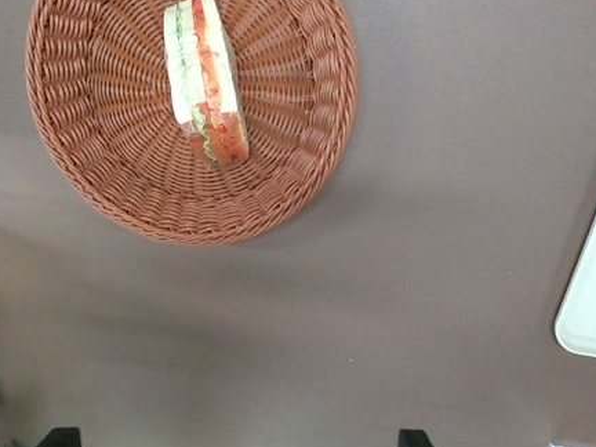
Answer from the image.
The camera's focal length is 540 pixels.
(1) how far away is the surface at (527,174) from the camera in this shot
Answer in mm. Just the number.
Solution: 535
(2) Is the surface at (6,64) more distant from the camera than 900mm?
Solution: No.
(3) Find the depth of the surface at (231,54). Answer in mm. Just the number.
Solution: 466
